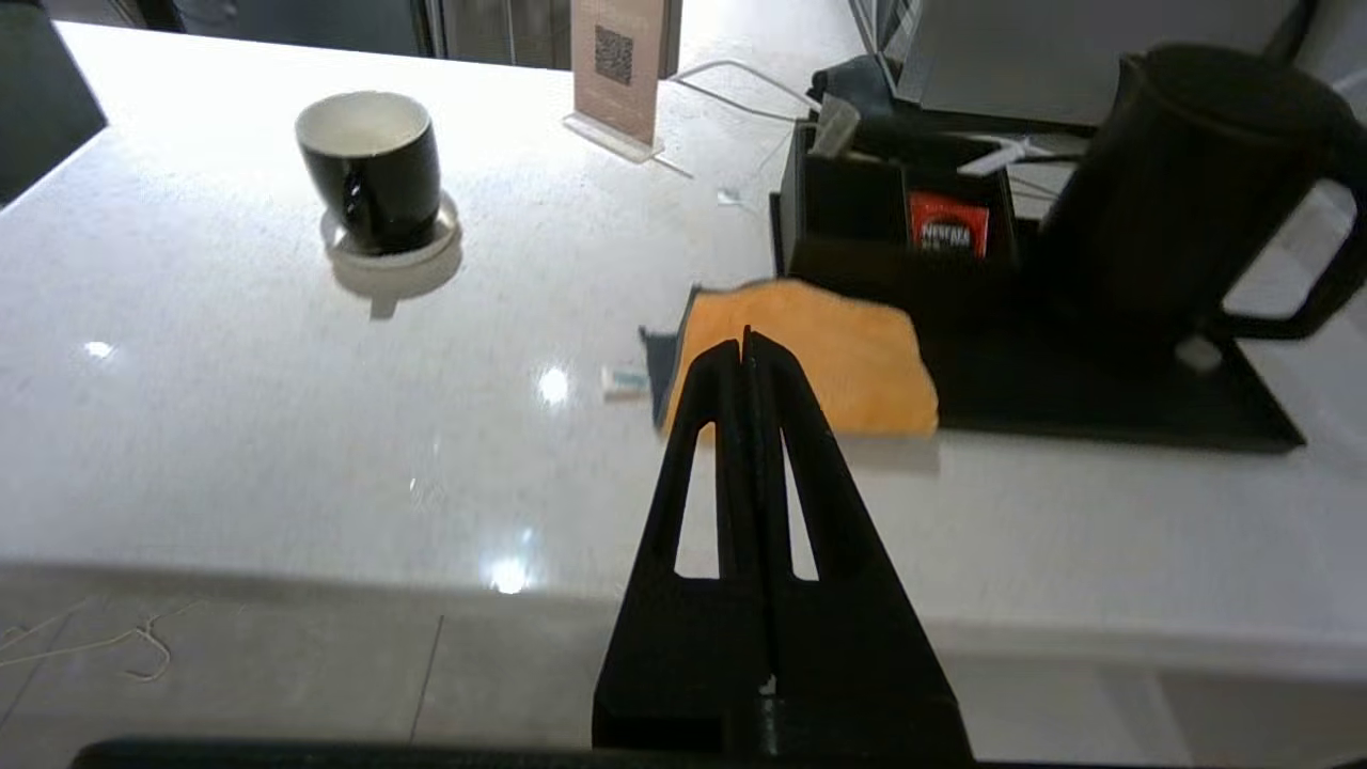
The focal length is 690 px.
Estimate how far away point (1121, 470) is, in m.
0.44
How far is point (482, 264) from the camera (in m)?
0.52
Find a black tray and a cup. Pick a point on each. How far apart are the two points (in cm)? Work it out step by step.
Black tray: at (1022, 386), depth: about 47.1 cm
Cup: at (363, 131), depth: about 49.7 cm
Difference across the image: about 50.6 cm
Depth difference = 49.7 - 47.1 = 2.6 cm
Distance = sqrt(difference across the image^2 + depth difference^2) = sqrt(50.6^2 + 2.6^2) = 50.7 cm
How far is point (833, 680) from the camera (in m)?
0.07
